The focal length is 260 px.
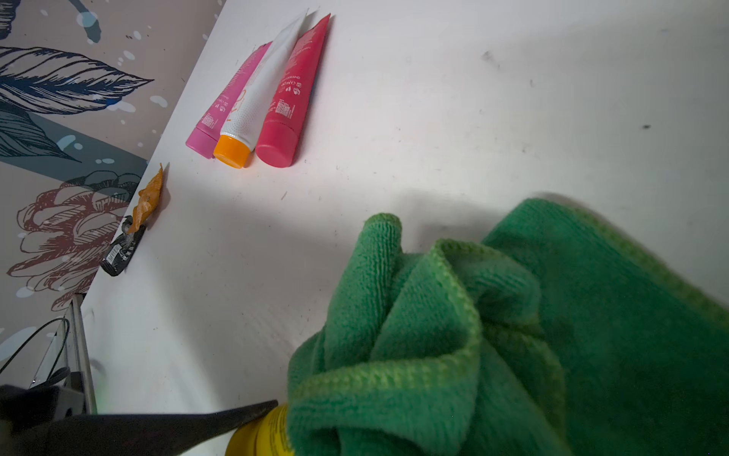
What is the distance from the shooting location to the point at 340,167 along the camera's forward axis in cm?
14.9

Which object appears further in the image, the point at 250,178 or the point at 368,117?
the point at 250,178

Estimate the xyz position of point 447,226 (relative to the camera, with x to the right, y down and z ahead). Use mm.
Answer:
(35, 0, 108)

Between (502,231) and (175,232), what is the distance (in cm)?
30.8

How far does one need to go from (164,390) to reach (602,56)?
341 mm

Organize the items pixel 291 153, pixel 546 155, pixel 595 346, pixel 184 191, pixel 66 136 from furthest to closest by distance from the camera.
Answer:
pixel 66 136
pixel 184 191
pixel 291 153
pixel 546 155
pixel 595 346

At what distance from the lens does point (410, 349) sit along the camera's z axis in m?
0.06

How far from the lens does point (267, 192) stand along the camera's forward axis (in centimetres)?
18.4

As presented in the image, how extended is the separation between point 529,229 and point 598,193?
2.4 centimetres

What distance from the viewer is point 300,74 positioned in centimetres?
18.2

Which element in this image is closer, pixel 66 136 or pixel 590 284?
pixel 590 284

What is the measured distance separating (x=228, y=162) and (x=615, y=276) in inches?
9.29

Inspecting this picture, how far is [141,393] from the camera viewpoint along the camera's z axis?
9.45 inches

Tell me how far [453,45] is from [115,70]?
2.098ft

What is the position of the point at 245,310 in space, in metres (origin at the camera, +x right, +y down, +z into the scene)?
(-0.082, 0.054, 0.175)

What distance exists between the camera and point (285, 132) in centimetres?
17.1

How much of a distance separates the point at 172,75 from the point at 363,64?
57.1 centimetres

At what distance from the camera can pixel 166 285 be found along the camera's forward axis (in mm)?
257

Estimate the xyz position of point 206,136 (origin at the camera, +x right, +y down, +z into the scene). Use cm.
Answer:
(-16.0, -8.6, 25.8)

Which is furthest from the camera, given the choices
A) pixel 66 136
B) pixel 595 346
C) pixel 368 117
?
pixel 66 136

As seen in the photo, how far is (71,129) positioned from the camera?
0.46 meters

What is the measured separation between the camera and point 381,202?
0.13 meters

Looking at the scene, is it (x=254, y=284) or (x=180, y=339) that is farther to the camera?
(x=180, y=339)
